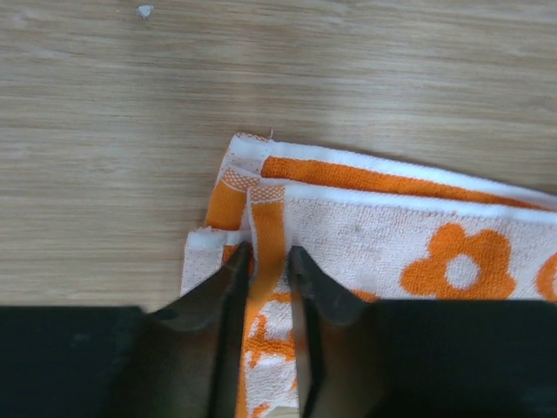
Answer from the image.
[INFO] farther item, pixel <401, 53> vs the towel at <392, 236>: towel at <392, 236>
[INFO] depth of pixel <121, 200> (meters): 0.143
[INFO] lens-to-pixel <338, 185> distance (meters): 0.146
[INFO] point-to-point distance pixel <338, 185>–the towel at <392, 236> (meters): 0.036
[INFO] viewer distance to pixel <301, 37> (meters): 0.119
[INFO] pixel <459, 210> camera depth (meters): 0.155
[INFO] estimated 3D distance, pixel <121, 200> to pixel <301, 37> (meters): 0.096
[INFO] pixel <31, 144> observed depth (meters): 0.128
